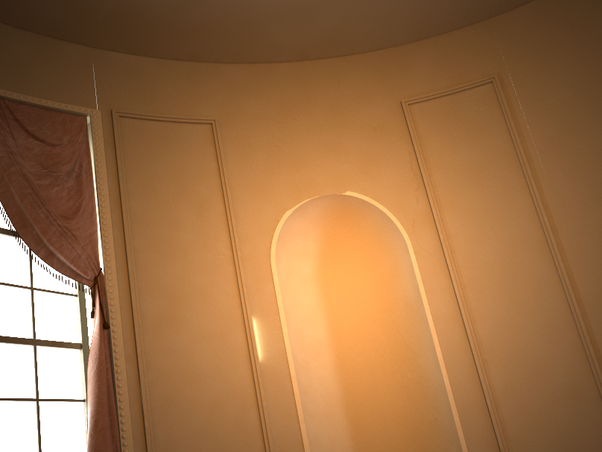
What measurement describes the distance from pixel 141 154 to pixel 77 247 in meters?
0.79

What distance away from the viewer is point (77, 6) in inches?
164

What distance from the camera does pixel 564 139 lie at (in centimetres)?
442

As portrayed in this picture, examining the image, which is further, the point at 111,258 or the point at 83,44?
the point at 83,44

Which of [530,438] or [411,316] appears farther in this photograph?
[411,316]

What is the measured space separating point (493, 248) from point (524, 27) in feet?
5.54

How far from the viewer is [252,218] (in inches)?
171

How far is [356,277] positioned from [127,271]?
1647mm

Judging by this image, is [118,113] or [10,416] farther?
[118,113]

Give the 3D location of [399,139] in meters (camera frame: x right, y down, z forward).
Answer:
(0.70, -0.62, 4.72)

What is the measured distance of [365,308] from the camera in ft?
15.2

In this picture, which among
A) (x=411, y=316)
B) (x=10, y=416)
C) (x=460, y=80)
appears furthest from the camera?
(x=460, y=80)

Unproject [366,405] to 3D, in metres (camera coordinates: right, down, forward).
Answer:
(0.44, 1.21, 4.38)

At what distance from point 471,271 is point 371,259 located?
761 millimetres

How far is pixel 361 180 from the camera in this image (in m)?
4.59

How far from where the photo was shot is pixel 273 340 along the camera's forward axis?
13.2ft

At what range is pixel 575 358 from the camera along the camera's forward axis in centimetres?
392

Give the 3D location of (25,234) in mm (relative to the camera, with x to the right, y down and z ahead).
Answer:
(-1493, 50, 3675)

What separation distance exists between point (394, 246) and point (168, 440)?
1983 mm

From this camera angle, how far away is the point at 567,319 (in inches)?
158

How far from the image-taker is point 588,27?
180 inches

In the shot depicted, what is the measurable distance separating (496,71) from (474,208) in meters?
1.06

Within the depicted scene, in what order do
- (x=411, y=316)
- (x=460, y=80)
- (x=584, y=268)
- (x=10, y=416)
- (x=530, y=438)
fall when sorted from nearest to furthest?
(x=10, y=416) → (x=530, y=438) → (x=584, y=268) → (x=411, y=316) → (x=460, y=80)
